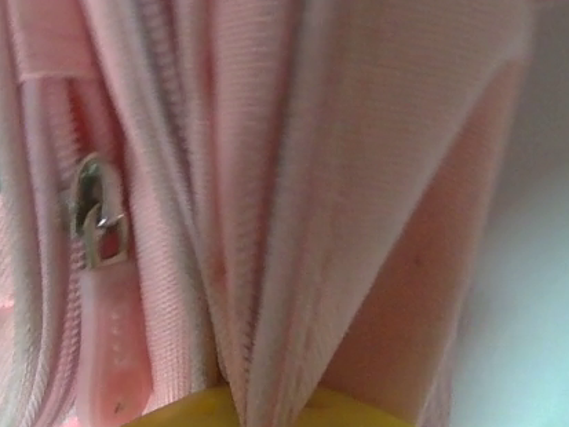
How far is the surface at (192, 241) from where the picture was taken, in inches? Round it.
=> 3 inches
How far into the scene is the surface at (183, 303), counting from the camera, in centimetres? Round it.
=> 9 centimetres
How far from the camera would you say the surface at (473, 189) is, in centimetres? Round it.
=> 10 centimetres
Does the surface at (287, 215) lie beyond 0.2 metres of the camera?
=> No
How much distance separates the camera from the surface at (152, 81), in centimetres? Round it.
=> 8 centimetres
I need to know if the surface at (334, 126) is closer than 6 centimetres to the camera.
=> No
